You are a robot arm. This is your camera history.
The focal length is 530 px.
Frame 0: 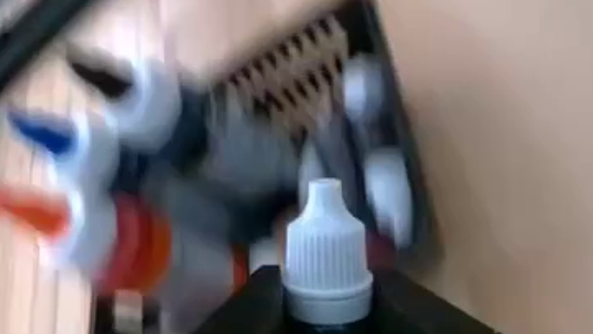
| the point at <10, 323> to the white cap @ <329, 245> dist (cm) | 36 |
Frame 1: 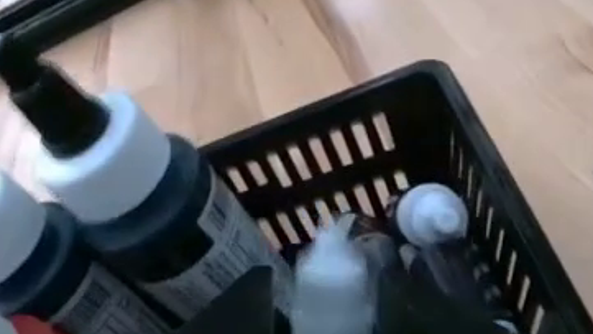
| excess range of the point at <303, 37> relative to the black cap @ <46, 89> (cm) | 18 |
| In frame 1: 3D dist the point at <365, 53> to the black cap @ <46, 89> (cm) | 18 |
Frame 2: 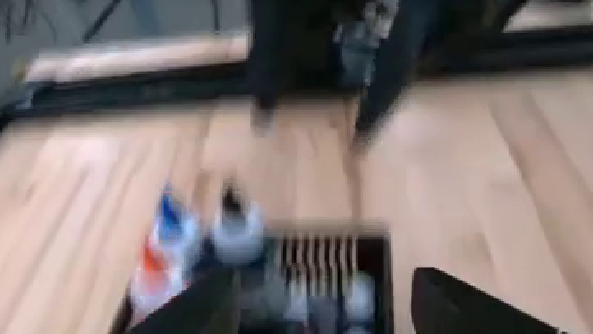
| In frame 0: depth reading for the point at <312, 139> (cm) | 22 |
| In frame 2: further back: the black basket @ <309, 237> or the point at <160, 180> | point at <160, 180> |
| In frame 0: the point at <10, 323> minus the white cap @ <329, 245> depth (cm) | 28 |
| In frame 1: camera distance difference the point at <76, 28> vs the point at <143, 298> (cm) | 26 |
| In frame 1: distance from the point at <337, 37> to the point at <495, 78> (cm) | 9 |
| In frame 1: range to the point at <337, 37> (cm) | 28 |
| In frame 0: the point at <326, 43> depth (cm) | 22 |
